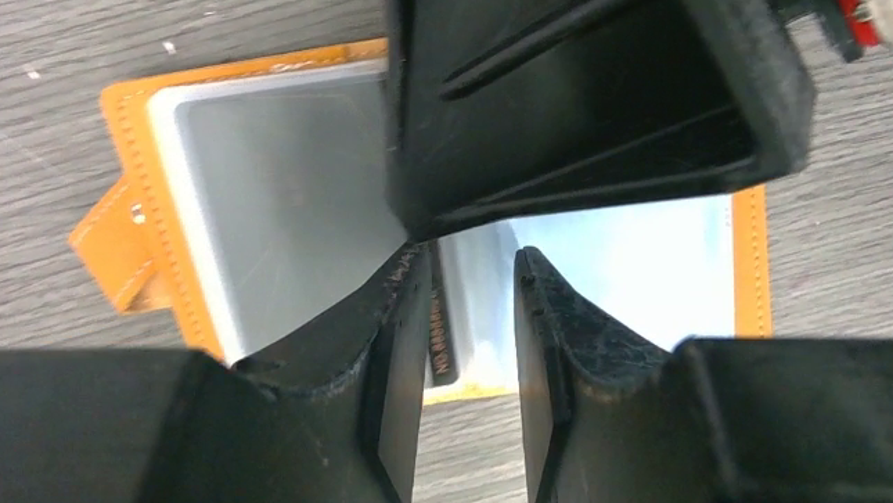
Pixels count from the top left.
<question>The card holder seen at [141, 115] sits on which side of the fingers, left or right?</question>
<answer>left</answer>
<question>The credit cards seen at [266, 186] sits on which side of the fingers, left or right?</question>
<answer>left</answer>
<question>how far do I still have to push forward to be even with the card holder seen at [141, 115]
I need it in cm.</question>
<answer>2 centimetres</answer>
